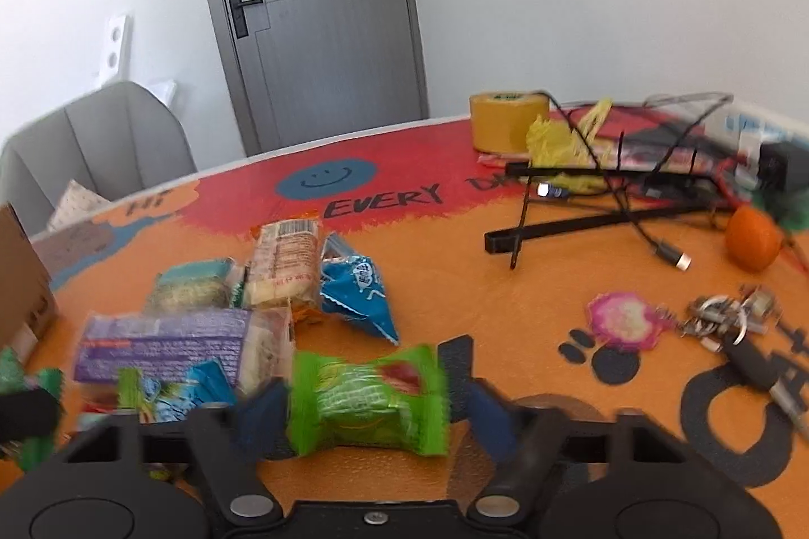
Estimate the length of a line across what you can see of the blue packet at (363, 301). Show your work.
Actual size: about 3.1 cm
Edge pixels: (324, 312), (385, 295)
Apparent size = sqrt((385 - 324)^2 + (312 - 295)^2) = 63 px
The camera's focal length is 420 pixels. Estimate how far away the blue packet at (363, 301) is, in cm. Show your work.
Depth = focal length * actual size / apparent size = 420 * 3.1 / 63 = 20.7 cm
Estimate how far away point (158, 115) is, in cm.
77.8
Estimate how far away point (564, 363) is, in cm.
16.9
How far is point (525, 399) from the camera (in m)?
0.159
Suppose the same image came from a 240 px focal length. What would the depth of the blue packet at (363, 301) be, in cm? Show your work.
Depth = focal length * actual size / apparent size = 240 * 3.1 / 63 = 11.8 cm
